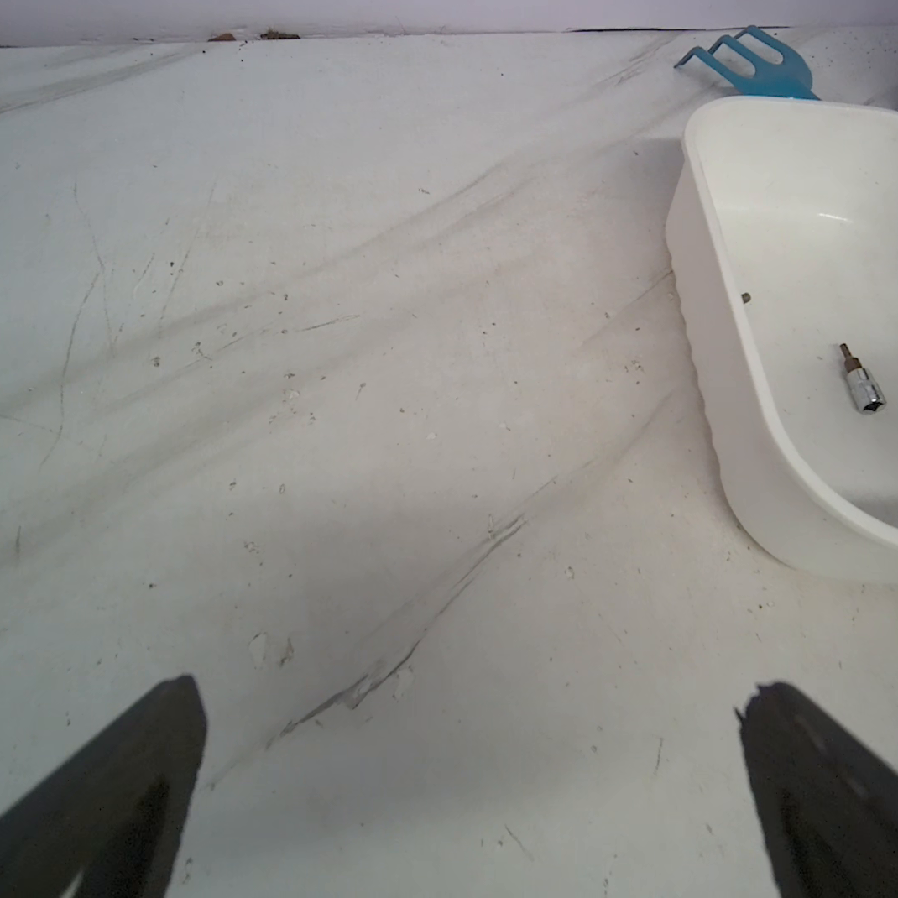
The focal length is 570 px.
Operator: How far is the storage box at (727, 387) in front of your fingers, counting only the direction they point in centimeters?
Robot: about 15.5 centimeters
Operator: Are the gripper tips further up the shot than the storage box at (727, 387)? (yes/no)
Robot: no
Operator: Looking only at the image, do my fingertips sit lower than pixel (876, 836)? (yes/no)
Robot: no
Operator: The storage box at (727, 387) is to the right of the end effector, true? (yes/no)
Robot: yes
